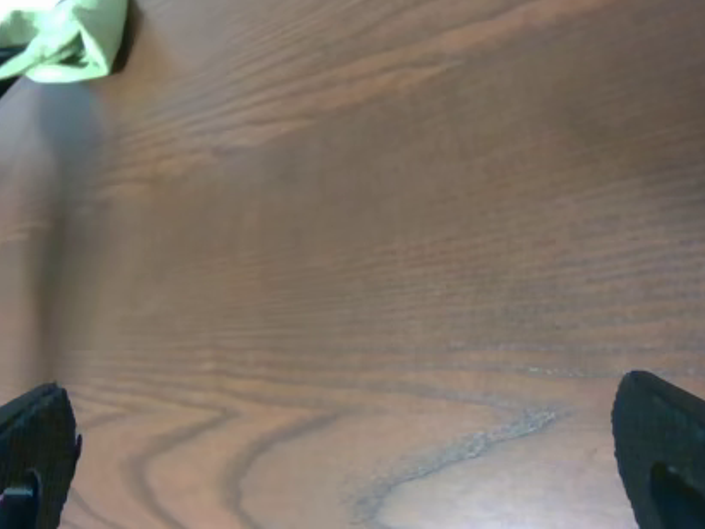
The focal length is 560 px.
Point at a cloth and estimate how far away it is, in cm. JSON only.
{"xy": [71, 33], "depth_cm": 53.6}
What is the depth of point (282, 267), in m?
0.342
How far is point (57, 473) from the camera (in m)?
0.091
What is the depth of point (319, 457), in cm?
28.8
